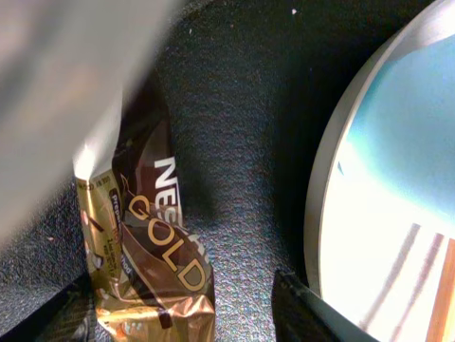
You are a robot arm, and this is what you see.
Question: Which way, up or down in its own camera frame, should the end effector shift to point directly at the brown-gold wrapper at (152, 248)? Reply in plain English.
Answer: Shift up.

